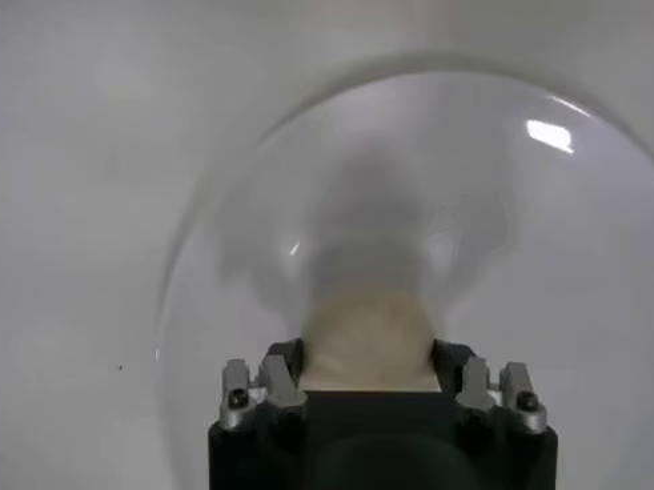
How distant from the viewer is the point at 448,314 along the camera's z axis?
250 mm

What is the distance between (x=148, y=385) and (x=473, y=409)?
0.188 metres

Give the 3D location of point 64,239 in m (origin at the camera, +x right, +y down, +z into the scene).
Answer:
(-0.148, -0.003, 0.252)

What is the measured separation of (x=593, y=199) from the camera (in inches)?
9.51

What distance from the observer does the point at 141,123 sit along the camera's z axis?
252 millimetres

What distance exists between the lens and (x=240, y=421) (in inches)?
5.61

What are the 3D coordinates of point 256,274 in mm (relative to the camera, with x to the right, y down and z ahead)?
(-38, 16, 241)

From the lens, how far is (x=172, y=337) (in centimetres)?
23.6

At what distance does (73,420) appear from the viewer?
0.828 ft

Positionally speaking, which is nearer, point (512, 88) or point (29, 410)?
point (512, 88)

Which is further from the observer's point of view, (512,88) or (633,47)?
(633,47)

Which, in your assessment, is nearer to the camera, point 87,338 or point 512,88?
point 512,88

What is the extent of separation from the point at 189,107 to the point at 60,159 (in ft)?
0.257

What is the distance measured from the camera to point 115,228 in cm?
25.2

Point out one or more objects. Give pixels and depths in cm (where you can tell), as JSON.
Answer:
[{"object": "plate", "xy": [556, 266], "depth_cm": 24.9}, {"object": "bun", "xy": [368, 333]}]

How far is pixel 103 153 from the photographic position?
252mm

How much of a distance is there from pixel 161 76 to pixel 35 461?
0.230m

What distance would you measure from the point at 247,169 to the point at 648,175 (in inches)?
8.93
